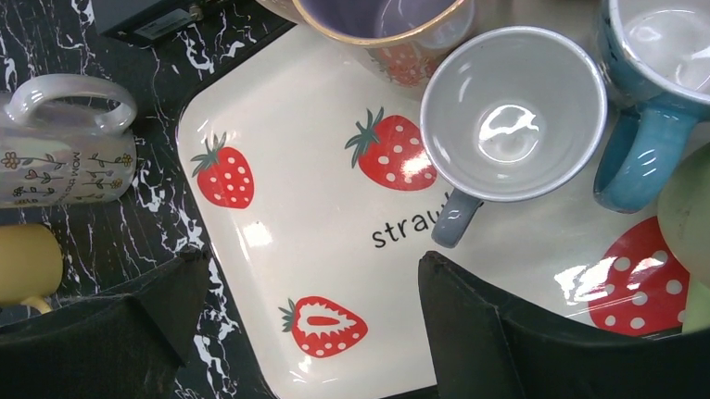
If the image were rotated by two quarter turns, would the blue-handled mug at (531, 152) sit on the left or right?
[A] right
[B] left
[B]
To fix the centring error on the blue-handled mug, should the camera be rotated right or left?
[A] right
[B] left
[A]
